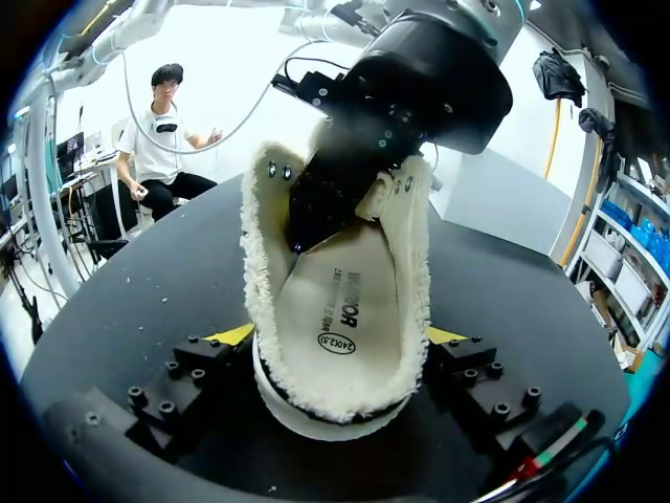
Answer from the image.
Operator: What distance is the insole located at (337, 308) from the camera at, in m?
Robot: ~0.111m.
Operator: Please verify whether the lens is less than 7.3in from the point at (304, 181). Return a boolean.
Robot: True
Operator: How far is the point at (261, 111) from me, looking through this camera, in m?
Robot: ~1.221m.
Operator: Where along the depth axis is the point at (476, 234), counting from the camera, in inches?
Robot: ~12.2in.
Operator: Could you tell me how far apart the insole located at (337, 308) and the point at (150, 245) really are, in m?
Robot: ~0.200m.
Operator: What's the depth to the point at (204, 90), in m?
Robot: ~1.085m.
